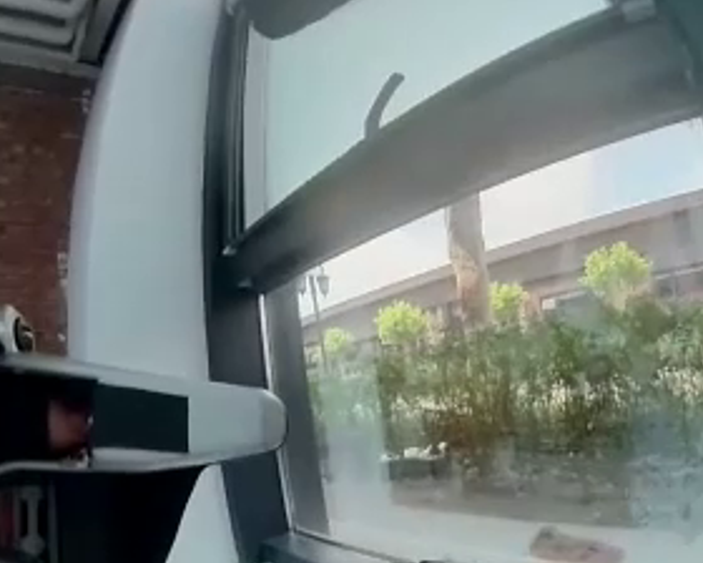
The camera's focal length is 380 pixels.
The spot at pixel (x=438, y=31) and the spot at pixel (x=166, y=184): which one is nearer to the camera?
The spot at pixel (x=438, y=31)
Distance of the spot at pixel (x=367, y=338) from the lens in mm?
About 669 millimeters
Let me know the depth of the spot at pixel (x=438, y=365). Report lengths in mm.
About 547 millimeters
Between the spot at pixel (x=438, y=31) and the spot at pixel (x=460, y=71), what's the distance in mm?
About 105 millimeters
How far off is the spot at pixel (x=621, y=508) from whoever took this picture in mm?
About 313 millimeters
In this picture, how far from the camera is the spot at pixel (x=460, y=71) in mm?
About 494 millimeters
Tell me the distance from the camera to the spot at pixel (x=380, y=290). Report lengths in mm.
About 654 millimeters
